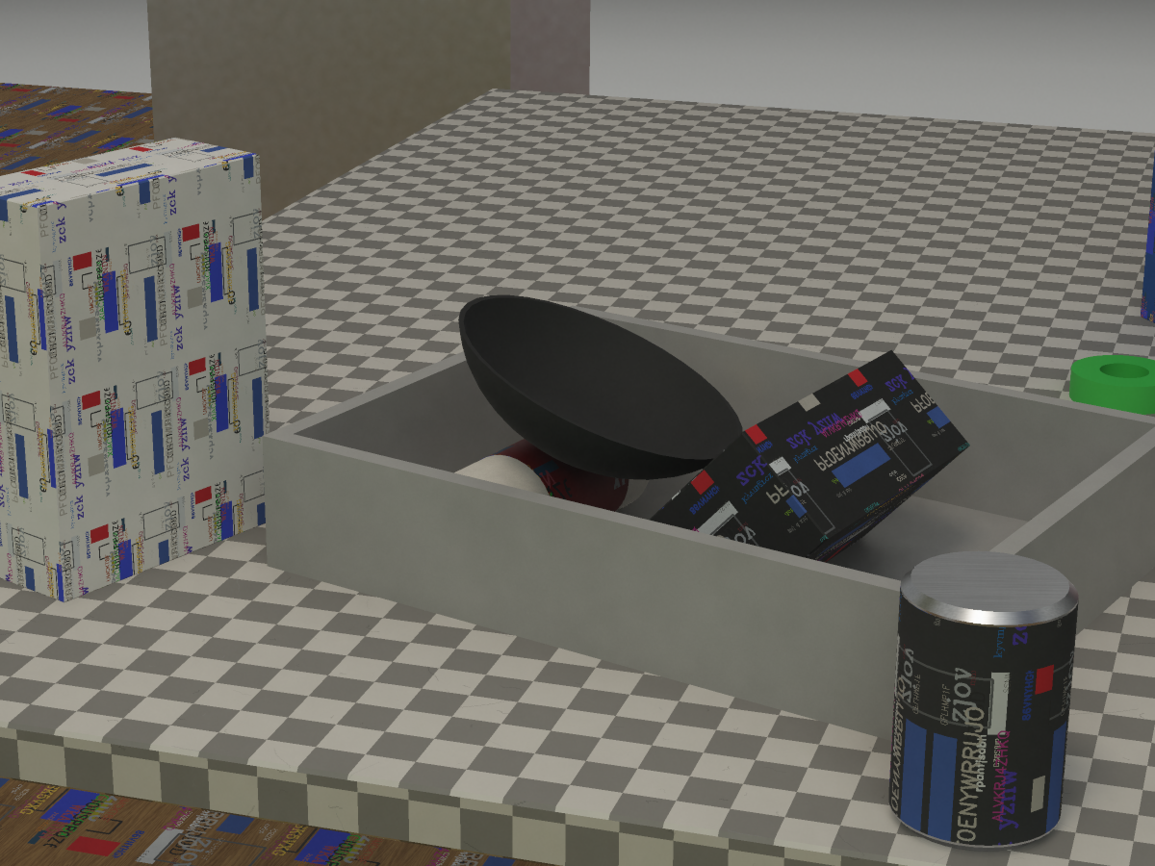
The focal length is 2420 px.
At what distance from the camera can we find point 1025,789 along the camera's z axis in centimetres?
101.2

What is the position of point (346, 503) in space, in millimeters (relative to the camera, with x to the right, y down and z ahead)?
(-121, 37, 1268)

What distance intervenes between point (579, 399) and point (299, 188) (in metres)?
1.568

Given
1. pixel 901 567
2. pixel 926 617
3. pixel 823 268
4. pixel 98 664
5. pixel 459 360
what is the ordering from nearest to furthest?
pixel 926 617, pixel 98 664, pixel 901 567, pixel 459 360, pixel 823 268

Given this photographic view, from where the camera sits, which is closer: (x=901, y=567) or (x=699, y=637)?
(x=699, y=637)

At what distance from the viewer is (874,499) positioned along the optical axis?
1.211 m

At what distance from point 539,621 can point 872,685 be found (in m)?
0.186

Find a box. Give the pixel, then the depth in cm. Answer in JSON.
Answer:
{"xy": [823, 466], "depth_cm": 120.2}

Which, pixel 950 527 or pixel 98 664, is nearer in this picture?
pixel 98 664

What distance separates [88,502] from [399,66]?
1587mm

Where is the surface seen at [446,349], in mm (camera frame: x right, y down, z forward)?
(-92, -58, 1687)

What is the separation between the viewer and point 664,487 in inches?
56.07

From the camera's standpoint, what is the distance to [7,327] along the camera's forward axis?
1.233 metres

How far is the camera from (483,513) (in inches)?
47.97

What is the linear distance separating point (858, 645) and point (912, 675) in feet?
0.340

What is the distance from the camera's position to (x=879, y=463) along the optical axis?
4.047 feet

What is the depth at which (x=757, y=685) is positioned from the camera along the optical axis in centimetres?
115.4

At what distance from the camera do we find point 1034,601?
3.270 feet
